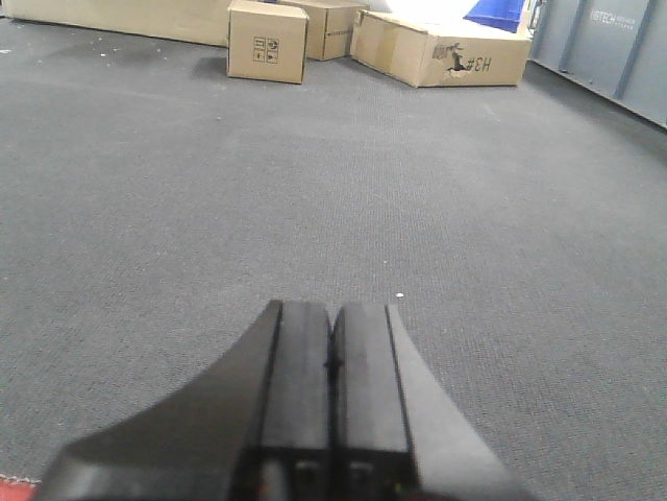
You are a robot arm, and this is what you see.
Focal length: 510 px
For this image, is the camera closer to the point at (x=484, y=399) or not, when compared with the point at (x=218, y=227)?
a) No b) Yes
b
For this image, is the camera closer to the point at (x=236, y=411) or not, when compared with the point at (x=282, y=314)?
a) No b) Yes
b
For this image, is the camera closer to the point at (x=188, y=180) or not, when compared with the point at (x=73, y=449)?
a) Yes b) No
b
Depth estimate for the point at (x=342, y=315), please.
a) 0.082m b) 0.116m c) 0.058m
b
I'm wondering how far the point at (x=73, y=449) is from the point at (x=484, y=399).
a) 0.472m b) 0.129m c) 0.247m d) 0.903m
c
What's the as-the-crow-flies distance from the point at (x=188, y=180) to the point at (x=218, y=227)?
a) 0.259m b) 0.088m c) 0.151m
b
